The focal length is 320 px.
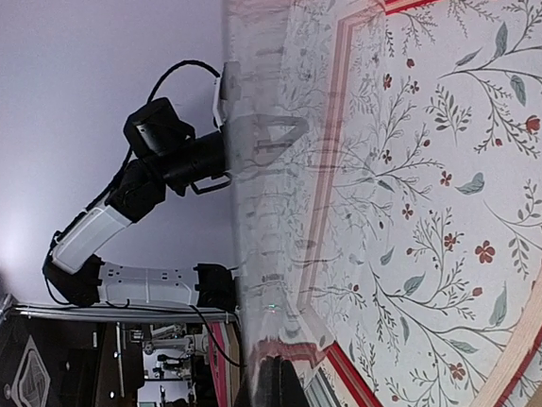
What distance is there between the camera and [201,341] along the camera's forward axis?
1437 millimetres

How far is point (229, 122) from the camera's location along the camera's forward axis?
398 millimetres

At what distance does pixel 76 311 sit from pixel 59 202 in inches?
13.73

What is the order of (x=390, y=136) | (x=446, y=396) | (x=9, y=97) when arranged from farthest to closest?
(x=9, y=97), (x=390, y=136), (x=446, y=396)

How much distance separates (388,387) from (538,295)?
19.0 centimetres

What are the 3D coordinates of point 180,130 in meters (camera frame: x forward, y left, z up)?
(0.399, 0.116, 0.094)

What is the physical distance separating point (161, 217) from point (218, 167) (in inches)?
15.91

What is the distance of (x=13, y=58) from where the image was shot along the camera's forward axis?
50.8cm

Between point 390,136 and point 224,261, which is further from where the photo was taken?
point 224,261

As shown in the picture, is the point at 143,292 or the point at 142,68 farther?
the point at 142,68

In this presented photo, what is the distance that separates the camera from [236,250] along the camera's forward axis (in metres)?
0.847

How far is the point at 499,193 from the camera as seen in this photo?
18.1 centimetres

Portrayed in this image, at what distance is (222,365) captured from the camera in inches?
34.42

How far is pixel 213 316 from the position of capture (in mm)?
913

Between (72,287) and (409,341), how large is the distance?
0.529 m

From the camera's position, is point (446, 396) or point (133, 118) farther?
point (133, 118)

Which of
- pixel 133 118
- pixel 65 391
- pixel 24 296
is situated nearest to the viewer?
pixel 133 118

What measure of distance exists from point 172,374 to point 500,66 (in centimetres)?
444.5

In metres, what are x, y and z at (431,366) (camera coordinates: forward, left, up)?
(0.224, -0.136, -0.137)

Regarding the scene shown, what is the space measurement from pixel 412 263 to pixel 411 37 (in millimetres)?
213

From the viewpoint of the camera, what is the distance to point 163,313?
34.03 inches

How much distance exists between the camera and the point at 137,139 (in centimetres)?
38.8

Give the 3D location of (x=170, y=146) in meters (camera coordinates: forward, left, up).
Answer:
(0.396, 0.129, 0.073)
